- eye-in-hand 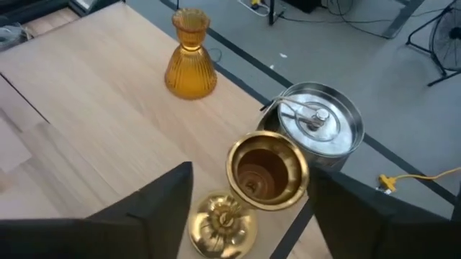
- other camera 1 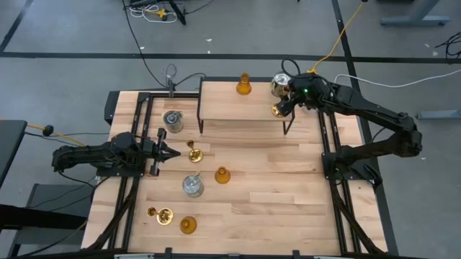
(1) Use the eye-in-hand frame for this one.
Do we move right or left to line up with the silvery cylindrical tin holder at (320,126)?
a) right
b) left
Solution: a
